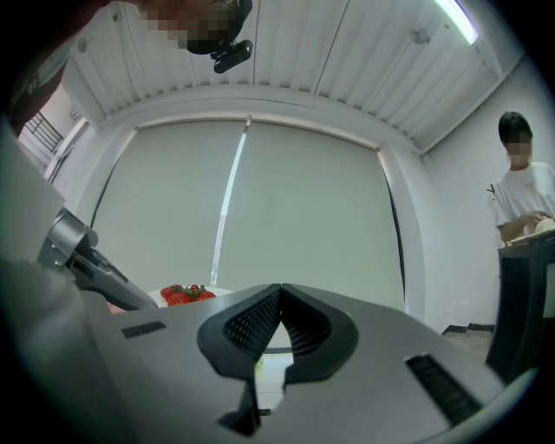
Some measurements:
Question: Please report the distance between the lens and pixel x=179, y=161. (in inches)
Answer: 39.7

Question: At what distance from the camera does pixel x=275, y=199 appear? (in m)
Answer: 1.016

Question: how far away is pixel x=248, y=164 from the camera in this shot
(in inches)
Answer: 42.8

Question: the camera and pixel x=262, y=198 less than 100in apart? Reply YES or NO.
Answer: YES

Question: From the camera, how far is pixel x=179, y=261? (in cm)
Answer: 77.4

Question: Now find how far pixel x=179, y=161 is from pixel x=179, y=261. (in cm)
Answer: 91.1

